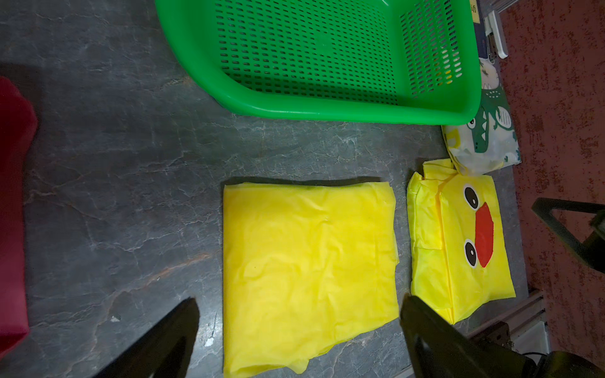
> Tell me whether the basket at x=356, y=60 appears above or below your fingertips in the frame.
In the frame, the basket at x=356, y=60 is above the fingertips.
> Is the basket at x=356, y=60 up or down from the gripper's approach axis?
In the gripper frame, pointing straight at the basket at x=356, y=60 requires the gripper to move up.
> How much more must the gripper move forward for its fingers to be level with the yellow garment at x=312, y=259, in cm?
Around 12.4 cm forward.
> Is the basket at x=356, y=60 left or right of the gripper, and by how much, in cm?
Approximately 8.4 cm to the right.
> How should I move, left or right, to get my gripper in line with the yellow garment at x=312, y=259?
Pretty sure it's right.
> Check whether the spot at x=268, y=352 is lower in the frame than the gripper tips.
Yes.
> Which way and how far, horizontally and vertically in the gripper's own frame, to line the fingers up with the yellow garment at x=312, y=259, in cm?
The gripper should go 1.4 cm to the right and 9.5 cm down.
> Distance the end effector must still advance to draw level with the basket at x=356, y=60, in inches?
Around 11.8 in forward.
